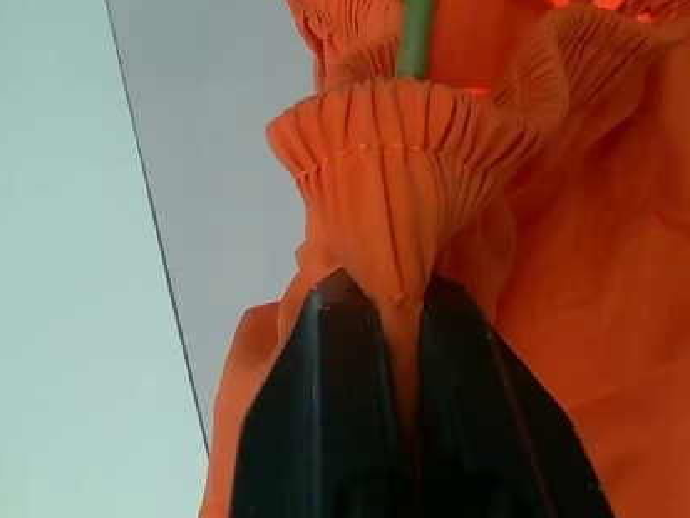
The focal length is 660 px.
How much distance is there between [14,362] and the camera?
0.372m

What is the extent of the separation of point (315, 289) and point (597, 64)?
0.074 meters

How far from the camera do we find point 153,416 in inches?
12.44

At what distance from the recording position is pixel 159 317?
325mm

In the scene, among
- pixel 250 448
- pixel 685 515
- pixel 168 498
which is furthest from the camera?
pixel 168 498

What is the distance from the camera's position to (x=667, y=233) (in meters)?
0.196

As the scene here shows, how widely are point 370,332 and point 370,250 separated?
11 millimetres

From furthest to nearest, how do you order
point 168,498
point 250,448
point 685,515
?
1. point 168,498
2. point 685,515
3. point 250,448

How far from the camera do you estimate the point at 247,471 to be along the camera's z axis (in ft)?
0.204

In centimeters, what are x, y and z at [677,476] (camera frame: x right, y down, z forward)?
(9.2, 6.0, 18.5)

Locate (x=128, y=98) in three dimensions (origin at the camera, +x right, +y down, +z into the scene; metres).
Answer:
(-0.122, -0.091, 0.365)

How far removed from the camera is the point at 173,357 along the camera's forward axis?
1.037 feet

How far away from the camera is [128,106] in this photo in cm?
36.2

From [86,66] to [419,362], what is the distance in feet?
1.231

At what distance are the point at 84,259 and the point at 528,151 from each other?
0.319 m

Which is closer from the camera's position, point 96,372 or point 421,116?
point 421,116

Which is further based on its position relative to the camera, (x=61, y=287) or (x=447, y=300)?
(x=61, y=287)

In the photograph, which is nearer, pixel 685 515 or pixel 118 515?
pixel 685 515

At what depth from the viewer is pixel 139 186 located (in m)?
0.347

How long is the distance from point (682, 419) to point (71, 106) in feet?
1.159

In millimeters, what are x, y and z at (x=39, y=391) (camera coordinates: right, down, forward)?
(-169, 73, 358)

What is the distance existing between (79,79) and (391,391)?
1.245 ft

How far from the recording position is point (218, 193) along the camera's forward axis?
320 millimetres
